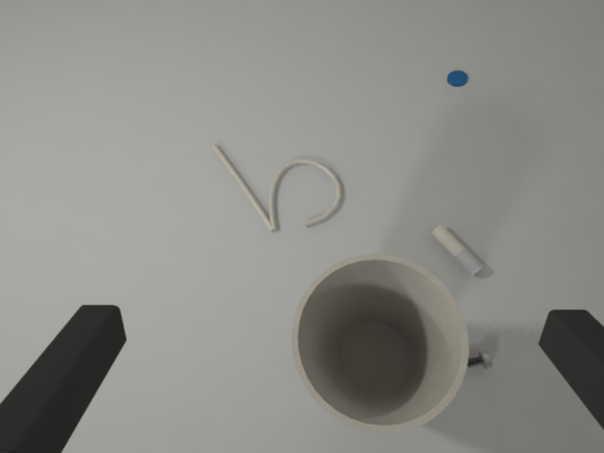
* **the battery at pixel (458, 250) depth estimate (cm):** 30
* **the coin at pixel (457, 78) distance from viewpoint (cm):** 37
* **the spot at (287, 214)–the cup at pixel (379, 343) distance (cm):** 13
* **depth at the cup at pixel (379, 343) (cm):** 29
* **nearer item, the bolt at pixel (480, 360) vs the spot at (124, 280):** bolt at pixel (480, 360)
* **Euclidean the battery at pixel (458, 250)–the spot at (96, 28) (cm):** 47
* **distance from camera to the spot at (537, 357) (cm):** 27
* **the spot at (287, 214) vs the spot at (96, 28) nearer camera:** spot at (287, 214)
